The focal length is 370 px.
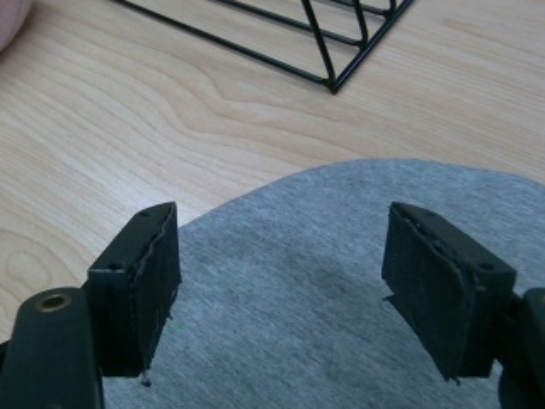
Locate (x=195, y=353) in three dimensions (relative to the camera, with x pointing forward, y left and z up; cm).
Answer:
(12.4, 2.7, -5.1)

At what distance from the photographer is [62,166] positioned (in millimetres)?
173

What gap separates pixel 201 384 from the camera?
12.0 cm

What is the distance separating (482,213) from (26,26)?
11.25 inches

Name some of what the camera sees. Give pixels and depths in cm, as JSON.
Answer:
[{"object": "grey beanie", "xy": [300, 282], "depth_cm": 13.4}]

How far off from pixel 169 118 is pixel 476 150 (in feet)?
0.467

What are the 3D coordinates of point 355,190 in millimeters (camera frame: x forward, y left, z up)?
(151, -33, 6)

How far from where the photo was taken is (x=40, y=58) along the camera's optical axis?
0.706 ft

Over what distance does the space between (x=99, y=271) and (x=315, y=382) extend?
8.3 cm

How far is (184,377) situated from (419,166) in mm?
121

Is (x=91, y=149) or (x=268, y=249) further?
(x=91, y=149)

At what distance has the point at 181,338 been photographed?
127 millimetres

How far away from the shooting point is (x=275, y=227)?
5.65 inches

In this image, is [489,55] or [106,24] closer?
[489,55]

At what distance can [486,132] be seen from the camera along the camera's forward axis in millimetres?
168

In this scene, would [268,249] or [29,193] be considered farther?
[29,193]

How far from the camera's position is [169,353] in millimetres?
124

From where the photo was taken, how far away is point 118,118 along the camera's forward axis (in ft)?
0.611
